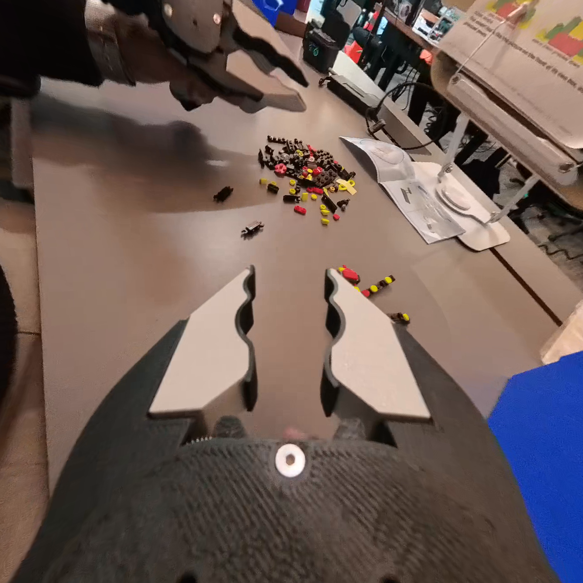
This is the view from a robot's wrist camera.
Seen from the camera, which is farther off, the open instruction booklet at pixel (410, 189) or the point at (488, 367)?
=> Of the open instruction booklet at pixel (410, 189) and the point at (488, 367), the more distant from the viewpoint is the open instruction booklet at pixel (410, 189).
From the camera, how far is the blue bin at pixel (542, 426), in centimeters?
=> Seen from the camera, the blue bin at pixel (542, 426) lies at a depth of 18.0 cm.
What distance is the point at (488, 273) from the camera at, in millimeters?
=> The z-distance from the camera to the point at (488, 273) is 382 mm.
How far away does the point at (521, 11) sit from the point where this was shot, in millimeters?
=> The estimated depth of the point at (521, 11) from the camera is 308 mm.
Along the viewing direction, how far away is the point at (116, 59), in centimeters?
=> From the viewpoint of this photo, the point at (116, 59) is 23.5 cm away.
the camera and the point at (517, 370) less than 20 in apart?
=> yes
